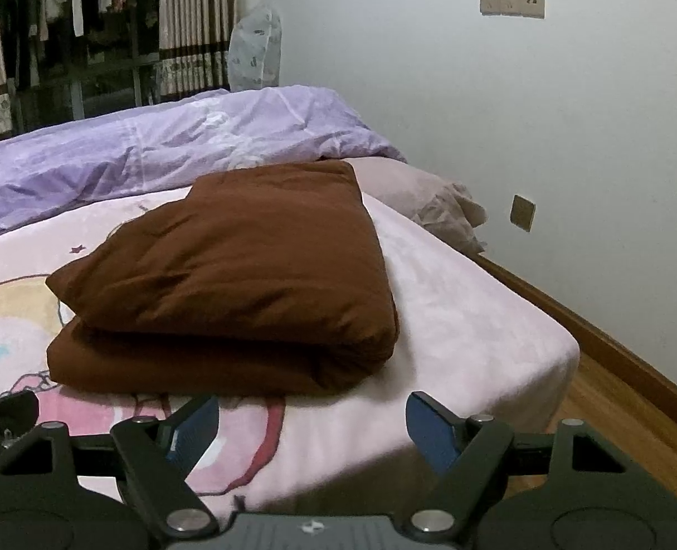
Let me know the depth of point [29, 42]. Report lengths in cm. Just the number.
Answer:
208.8
Between the white wall near [559, 123] and the pink pillow near [431, 202], which is further from where the shot was taken?
Answer:
white wall
Point [365, 58] is less than 300 centimeters from camera, true? Write 1 for yes and 0 for no.
Answer:
1
Less than 11 centimeters from the camera: is that where point [160, 527] is? Write 1 for yes and 0 for no.
Answer:
1
What's the camera's distance to point [666, 246] (cm)? Just the number.
Answer:
81.0
Can you see whether point [528, 225] or point [587, 171] is farther from the camera?
Answer:
point [528, 225]
Estimate the camera's range to point [244, 385]. Report lengths in cm. Just the number.
Answer:
26.9
Measure how far point [365, 58] and the white wall near [559, 123] are from each other. Report lengths in cm. Just the number.
Answer:
97.5
